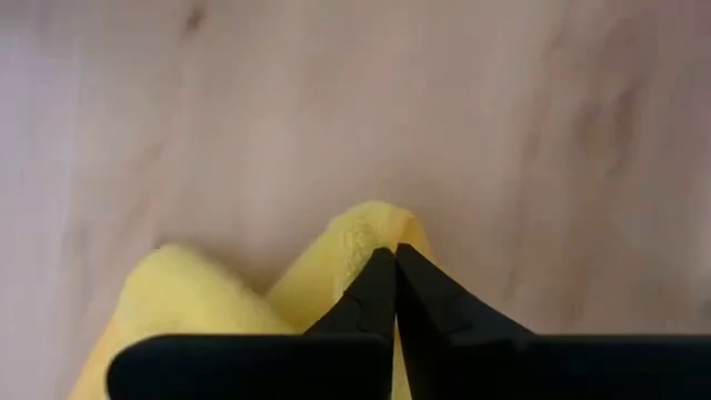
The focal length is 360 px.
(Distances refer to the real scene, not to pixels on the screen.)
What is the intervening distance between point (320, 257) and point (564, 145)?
99 millimetres

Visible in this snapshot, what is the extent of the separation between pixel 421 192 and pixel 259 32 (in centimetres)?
9.2

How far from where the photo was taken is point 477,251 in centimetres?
13.6

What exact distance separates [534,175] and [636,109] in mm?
43

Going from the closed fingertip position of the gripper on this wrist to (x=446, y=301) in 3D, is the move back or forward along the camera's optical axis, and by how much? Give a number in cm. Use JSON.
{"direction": "back", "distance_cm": 3.9}

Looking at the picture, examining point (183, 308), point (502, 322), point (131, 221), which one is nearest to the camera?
point (502, 322)

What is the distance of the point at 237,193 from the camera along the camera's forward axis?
14.6 cm

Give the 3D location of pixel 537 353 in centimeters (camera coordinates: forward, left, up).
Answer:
(3.5, -1.8, -1.5)

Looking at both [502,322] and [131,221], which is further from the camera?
[131,221]

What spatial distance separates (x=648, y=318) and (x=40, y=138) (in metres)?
0.26

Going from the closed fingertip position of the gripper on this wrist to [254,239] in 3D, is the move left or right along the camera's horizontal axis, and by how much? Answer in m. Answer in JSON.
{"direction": "left", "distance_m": 0.052}

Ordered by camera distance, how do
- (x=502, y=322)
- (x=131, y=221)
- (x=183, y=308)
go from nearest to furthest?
(x=502, y=322), (x=183, y=308), (x=131, y=221)

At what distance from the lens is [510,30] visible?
13.5 cm

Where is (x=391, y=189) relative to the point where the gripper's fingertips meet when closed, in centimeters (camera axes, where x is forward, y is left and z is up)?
(3.0, -0.3, 2.5)

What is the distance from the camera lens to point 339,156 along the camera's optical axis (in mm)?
142

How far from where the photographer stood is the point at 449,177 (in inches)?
5.40

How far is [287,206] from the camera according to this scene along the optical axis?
0.471 feet

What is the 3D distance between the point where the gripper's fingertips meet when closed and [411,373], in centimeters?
3.5

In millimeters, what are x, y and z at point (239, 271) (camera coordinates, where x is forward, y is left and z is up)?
(145, 48, -27)

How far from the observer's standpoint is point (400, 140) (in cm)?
13.9

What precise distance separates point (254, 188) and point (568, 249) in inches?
4.81

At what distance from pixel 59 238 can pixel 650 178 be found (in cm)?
23.8

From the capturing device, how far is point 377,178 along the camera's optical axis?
0.14 metres

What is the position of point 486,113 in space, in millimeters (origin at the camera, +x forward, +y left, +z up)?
(136, -48, 34)

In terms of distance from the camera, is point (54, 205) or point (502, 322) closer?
point (502, 322)

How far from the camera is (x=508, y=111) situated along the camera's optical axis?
0.443 ft

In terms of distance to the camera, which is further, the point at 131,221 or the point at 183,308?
the point at 131,221
